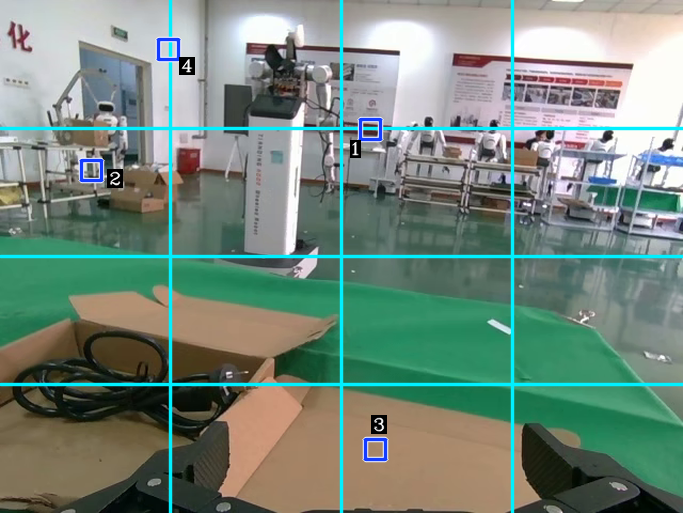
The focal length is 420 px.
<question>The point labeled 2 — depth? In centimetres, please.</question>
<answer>492 centimetres</answer>
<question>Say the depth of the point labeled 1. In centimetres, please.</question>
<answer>641 centimetres</answer>
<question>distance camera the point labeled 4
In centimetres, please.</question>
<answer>616 centimetres</answer>
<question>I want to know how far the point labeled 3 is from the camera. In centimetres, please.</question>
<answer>38 centimetres</answer>
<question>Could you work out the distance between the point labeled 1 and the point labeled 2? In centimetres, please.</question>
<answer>384 centimetres</answer>
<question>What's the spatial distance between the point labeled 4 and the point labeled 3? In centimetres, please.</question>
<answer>715 centimetres</answer>
